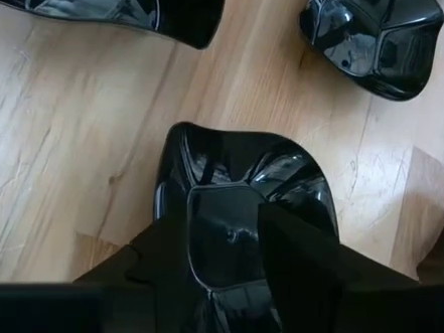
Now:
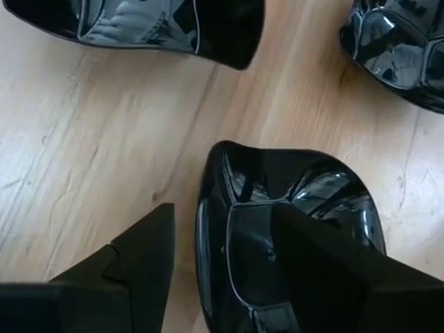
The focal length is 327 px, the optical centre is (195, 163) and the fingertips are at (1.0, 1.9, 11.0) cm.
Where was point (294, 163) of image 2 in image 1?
[254, 145]
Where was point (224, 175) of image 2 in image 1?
[183, 158]
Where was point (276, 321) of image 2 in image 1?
[234, 301]
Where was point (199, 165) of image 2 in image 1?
[158, 147]
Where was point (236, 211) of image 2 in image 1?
[196, 194]
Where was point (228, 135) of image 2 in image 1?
[187, 116]
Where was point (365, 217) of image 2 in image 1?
[320, 199]
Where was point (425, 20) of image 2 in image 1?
[378, 10]
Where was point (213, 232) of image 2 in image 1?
[171, 215]
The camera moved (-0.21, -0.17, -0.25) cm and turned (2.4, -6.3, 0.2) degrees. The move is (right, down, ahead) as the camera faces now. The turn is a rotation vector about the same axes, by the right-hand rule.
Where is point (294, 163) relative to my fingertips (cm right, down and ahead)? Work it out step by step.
In image 1: (254, 145)
Lens distortion: small
Without the rotation = (254, 145) rotated by (-2.4, 6.3, -0.2) degrees = (292, 158)
Shift in y = 158 - 163 = -5 px, too small to triangulate
Estimated depth ≈ 12.9 cm
Right of the camera = (x - centre x) · depth / focal length = (294 - 195) · 12.9 / 327 = 3.9 cm
Down from the camera = (y - centre y) · depth / focal length = (163 - 163) · 12.9 / 327 = 0.0 cm
From the fingertips = (right, down, depth) - fingertips = (3.9, 0.0, 12.9) - (1.0, 1.9, 11.0) = (2.9, -1.9, 1.9) cm
Between the fingers? no
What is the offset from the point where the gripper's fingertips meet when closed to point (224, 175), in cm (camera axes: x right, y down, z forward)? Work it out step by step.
In image 1: (183, 158)
Lens distortion: small
Without the rotation = (183, 158) rotated by (-2.4, 6.3, -0.2) degrees = (219, 172)
Shift in x = 219 - 224 = -5 px, too small to triangulate
Estimated depth ≈ 12.3 cm
Right of the camera = (x - centre x) · depth / focal length = (224 - 195) · 12.3 / 327 = 1.1 cm
Down from the camera = (y - centre y) · depth / focal length = (175 - 163) · 12.3 / 327 = 0.5 cm
From the fingertips = (right, down, depth) - fingertips = (1.1, 0.5, 12.3) - (1.0, 1.9, 11.0) = (0.1, -1.4, 1.3) cm
Between the fingers? no
